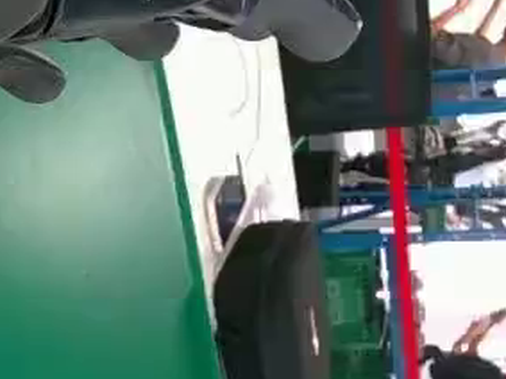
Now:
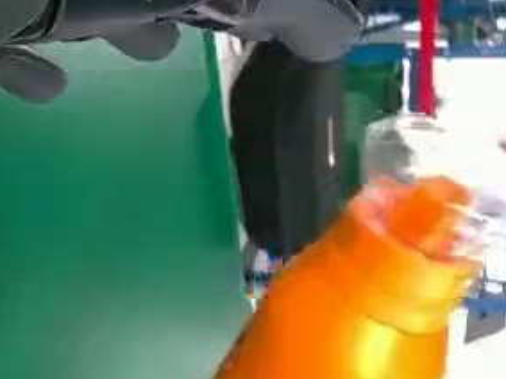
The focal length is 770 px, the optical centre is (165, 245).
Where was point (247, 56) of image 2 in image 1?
[227, 252]
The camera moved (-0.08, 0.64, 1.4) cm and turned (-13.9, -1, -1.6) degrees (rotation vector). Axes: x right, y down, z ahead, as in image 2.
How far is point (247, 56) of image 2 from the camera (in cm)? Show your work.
Match in image 1: (227, 252)
Lens distortion: small
With the camera's turn undone = (227, 252) rotated by (13.9, 1, 1.6) degrees = (245, 64)
Parallax in y = 64 - 56 = 8 px, too small to triangulate
Depth ≈ 97.2 cm
